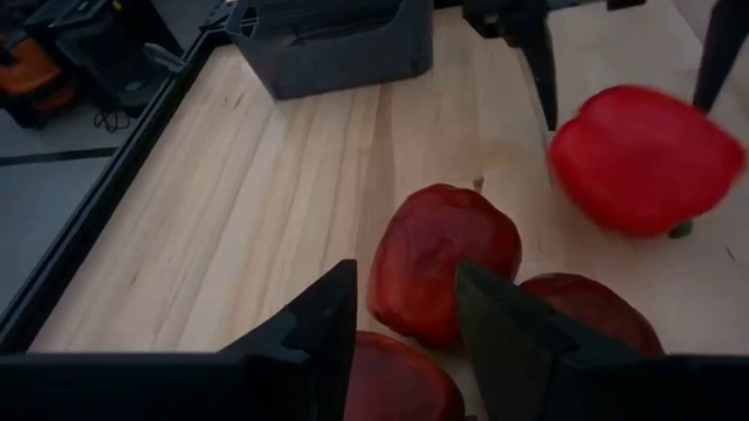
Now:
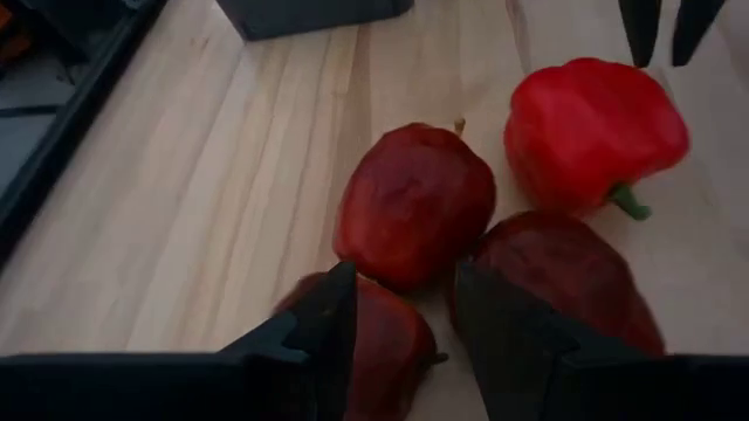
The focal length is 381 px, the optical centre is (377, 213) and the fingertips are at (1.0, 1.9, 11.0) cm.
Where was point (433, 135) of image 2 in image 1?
[458, 195]
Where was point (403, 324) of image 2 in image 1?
[431, 384]
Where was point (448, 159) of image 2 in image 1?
[475, 219]
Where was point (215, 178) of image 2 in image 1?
[247, 231]
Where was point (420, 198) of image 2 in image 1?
[451, 257]
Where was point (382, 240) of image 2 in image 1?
[416, 299]
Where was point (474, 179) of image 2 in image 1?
[499, 235]
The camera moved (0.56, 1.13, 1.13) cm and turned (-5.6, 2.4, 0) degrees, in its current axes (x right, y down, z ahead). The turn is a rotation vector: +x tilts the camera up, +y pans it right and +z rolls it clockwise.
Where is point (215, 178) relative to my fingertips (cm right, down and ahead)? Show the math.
In image 1: (247, 231)
Lens distortion: small
Corrected for the turn = (247, 231) rotated by (5.6, -2.4, 0) degrees = (229, 194)
Disparity in y = 194 - 178 = 16 px
Pixels from centre = 194 - 213 = -19 px
Depth = (focal length * move down - pixels from centre * move ahead) / disparity = (381 * 1.13 - (-19) * 1.13) / 16 = (430.53 - (-21.47)) / 16 = 452 / 16 = 28.2 cm
Right of the camera = (x - centre x) * depth / focal length = (215 - 377) * 28.2 / 381 = -12.0 cm
Down from the camera = (y - centre y) * depth / focal length = (178 - 213) * 28.2 / 381 = -2.6 cm
Offset = (right, down, depth) - fingertips = (-12.0, -2.6, 28.2) - (1.0, 1.9, 11.0) = (-13.0, -4.5, 17.2) cm
Between the fingers? no
